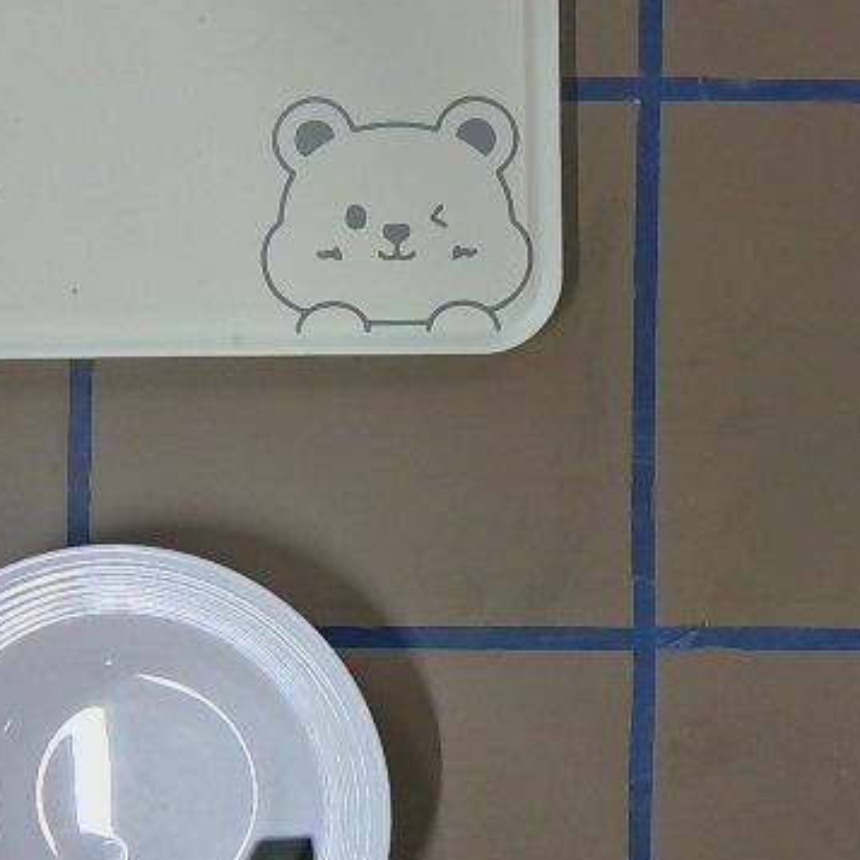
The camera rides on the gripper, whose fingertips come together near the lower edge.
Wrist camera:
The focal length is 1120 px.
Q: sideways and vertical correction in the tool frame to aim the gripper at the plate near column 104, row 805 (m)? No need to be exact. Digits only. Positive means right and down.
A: [-0.21, 0.13]
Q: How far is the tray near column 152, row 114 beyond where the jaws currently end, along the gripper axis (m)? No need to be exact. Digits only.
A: 0.34
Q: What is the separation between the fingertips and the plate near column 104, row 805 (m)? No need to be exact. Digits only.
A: 0.40
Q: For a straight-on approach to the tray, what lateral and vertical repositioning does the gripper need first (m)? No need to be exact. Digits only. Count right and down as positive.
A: [-0.19, -0.17]
